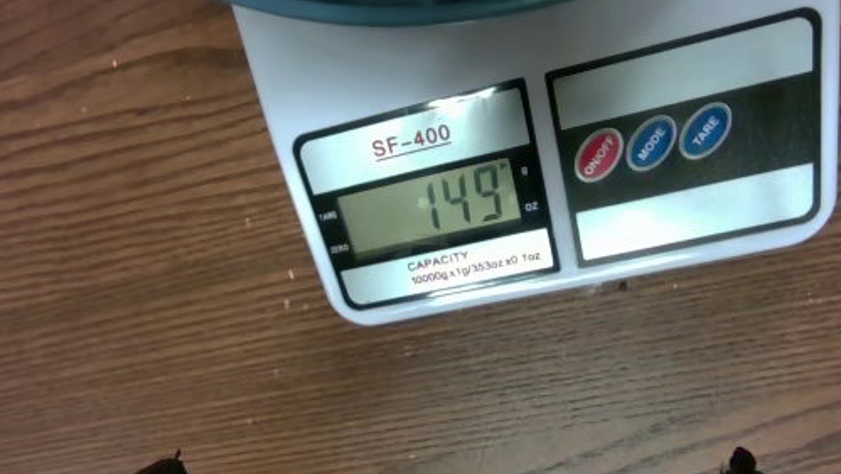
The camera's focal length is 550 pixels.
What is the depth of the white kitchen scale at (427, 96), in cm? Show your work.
True size ≈ 15.6 cm
Edges: (278, 160), (836, 160)
Apparent size = 836 - 278 = 558 px
Depth = focal length * true size / apparent size = 550 * 15.6 / 558 = 15.4 cm
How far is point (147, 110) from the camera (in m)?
0.18
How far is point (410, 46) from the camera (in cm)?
14.4
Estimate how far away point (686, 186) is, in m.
0.15
